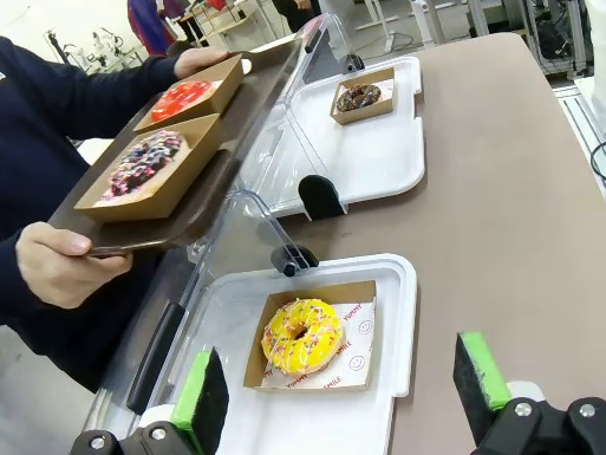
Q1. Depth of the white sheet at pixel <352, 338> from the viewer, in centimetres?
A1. 45.7

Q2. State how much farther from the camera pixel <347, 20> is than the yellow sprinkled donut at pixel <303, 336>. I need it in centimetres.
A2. 308.2

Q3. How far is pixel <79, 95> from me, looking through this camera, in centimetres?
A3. 64.9

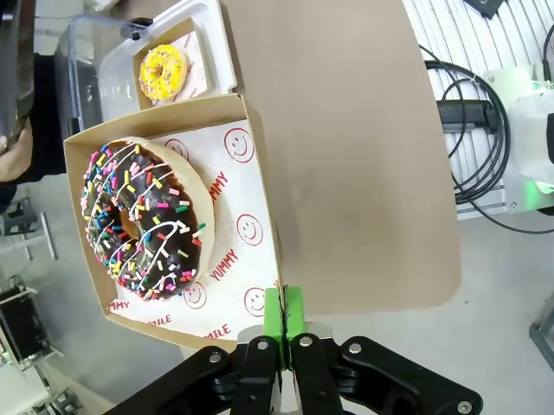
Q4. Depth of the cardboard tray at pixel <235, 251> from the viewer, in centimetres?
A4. 17.7

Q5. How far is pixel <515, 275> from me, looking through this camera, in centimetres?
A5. 99.3

